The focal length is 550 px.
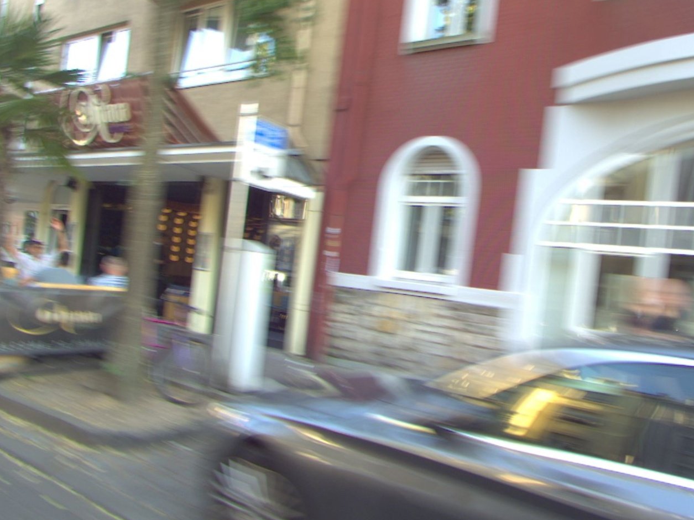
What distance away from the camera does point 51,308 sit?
6.27 meters

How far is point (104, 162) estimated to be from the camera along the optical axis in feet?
37.0

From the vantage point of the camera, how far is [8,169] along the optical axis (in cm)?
642

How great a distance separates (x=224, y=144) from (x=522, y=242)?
4.82 meters

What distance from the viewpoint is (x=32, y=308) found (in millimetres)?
6167

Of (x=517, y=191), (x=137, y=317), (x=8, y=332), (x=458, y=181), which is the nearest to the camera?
(x=137, y=317)

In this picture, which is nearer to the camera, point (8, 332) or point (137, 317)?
point (137, 317)

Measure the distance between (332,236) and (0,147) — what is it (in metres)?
4.28

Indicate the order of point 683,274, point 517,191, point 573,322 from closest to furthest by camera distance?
1. point 573,322
2. point 517,191
3. point 683,274

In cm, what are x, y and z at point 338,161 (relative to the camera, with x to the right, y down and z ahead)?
(-11, -155, 915)

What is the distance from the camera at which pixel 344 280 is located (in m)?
8.78

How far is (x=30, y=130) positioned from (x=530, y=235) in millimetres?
6204

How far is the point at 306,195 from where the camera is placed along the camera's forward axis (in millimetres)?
9167

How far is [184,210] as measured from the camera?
14331mm

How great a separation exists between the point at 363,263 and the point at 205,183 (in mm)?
3901

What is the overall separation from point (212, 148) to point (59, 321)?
3.83m

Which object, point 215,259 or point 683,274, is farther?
point 683,274

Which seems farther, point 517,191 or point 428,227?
point 428,227

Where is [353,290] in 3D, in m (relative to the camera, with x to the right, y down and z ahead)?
(0.11, 0.47, 8.64)

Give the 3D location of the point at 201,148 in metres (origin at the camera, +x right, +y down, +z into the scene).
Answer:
(-2.32, -1.73, 9.34)

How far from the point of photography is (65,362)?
22.1 feet

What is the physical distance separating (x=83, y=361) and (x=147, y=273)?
7.08 ft

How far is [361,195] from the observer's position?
8747 mm
